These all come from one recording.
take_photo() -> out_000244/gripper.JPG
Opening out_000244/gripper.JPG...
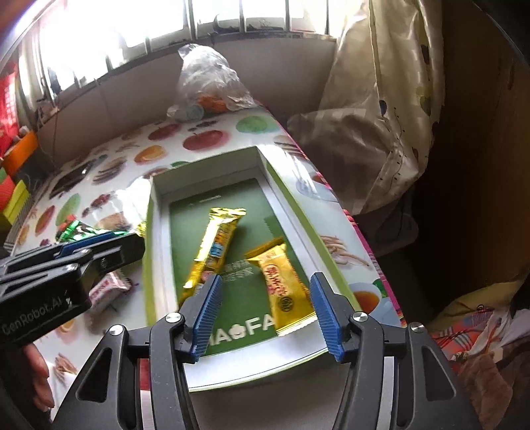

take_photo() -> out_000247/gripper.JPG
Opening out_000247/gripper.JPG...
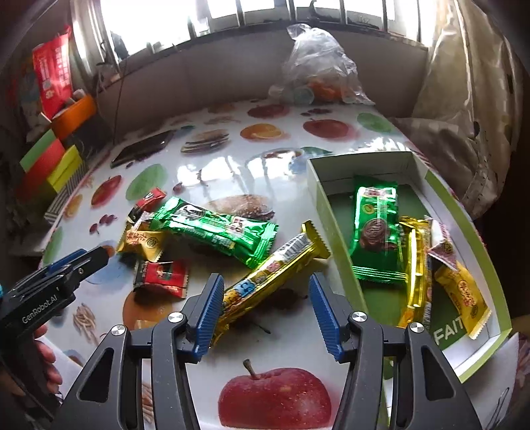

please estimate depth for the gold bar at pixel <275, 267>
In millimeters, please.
149
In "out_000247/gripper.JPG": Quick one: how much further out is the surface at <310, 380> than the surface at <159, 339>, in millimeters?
53
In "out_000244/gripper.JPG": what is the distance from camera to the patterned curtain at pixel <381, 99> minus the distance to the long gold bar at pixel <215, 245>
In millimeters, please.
186
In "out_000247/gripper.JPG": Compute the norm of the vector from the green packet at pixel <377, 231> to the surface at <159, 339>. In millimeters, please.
177
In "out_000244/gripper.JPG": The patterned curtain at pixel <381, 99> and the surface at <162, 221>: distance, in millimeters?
526
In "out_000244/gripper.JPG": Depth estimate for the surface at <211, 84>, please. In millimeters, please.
364
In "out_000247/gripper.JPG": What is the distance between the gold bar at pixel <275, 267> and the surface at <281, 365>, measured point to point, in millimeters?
76
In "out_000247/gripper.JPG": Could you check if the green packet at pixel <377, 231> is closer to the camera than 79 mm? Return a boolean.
False
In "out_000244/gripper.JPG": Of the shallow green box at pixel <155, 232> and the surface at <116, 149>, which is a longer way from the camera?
surface at <116, 149>
